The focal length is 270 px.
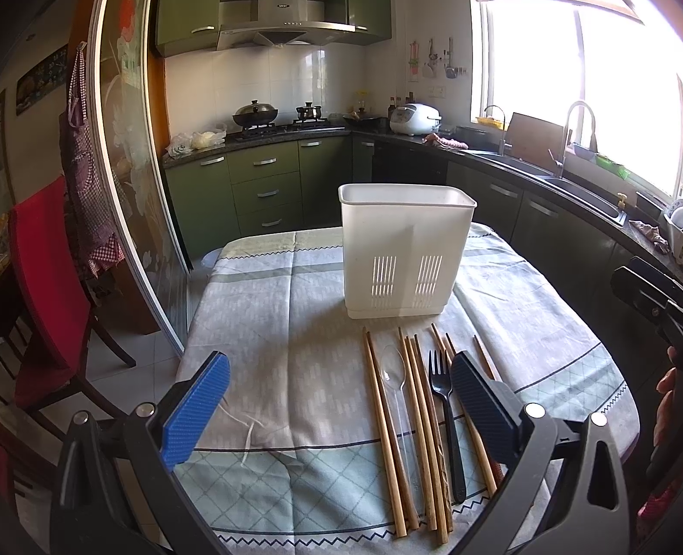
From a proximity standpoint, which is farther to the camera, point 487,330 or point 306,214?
point 306,214

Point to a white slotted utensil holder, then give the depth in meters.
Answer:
(405, 252), 0.280 meters

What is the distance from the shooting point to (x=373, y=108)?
6.613 feet

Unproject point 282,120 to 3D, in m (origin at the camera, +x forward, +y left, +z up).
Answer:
(1.896, 0.487, 1.298)

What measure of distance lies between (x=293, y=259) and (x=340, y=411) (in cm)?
28.7

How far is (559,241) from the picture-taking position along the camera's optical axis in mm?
692

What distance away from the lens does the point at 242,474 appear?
0.179 metres

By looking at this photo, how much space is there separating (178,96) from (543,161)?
8.047 ft

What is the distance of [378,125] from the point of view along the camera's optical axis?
176.7cm

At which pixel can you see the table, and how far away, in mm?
(264, 326), 334 mm

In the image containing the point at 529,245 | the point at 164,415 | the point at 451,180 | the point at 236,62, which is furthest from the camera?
the point at 236,62

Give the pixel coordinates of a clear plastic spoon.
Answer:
[396, 387]

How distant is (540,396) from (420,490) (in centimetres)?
17.9

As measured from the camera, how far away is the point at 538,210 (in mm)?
743

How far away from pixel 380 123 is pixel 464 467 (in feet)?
6.912

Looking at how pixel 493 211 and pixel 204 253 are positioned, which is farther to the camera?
pixel 204 253

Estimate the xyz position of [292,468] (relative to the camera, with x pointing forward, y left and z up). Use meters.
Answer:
(0.189, 0.043, -0.168)

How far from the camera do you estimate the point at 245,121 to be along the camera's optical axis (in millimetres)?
1520

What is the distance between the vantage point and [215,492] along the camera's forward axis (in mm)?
159

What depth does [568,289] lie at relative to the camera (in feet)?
2.273

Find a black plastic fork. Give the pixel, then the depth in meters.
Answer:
(446, 413), 0.228 meters
